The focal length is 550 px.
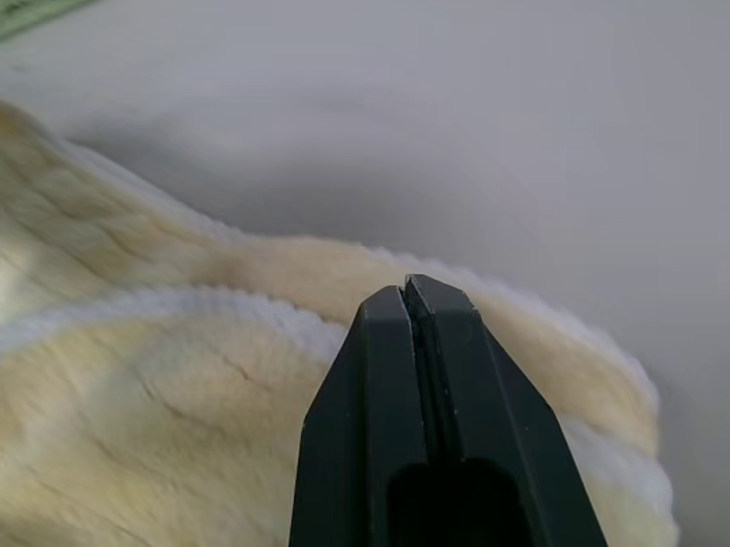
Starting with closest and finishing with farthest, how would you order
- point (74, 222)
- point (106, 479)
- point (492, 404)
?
1. point (492, 404)
2. point (106, 479)
3. point (74, 222)

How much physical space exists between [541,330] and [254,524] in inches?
2.33

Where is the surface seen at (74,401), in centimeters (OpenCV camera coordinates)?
(-5.3, 2.4, 10.0)

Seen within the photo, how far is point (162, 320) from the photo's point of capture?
11.0 cm

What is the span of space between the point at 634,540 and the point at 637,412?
0.021m

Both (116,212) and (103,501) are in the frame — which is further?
(116,212)

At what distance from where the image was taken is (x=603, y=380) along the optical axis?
0.093m

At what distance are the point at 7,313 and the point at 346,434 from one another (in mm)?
98

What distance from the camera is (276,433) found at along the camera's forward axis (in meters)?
0.088

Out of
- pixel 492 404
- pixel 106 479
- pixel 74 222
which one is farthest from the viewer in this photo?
pixel 74 222

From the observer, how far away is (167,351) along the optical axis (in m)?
0.103

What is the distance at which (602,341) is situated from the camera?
10.0 cm

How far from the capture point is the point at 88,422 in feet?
0.314

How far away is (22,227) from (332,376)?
0.375 feet

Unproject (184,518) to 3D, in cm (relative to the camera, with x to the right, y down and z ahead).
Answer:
(-2.7, 3.7, 8.2)

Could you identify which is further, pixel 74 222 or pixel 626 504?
pixel 74 222

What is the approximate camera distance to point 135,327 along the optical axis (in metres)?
0.110

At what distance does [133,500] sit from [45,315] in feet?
0.178

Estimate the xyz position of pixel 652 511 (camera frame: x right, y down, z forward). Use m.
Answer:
(0.041, 0.034, 0.079)

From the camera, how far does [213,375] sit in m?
0.097

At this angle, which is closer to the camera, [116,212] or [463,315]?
[463,315]

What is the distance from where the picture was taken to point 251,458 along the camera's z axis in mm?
86

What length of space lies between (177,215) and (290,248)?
40 millimetres
